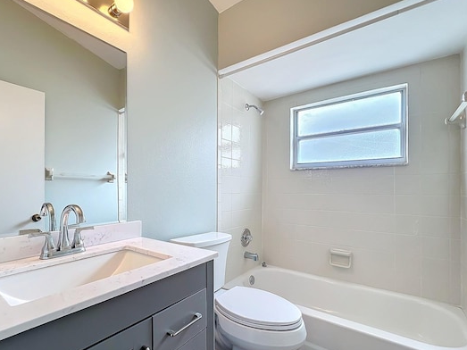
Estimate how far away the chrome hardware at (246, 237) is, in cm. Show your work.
Endpoints: (249, 228), (243, 247)
Physical size ≈ 17.9 cm
Size in the image = √((249 − 243)² + (247 − 228)²) = 20 px
Focal length ≈ 240 px
Distance = focal length × physical size / size in the image = 240 × 17.9 / 20 = 214.8 cm
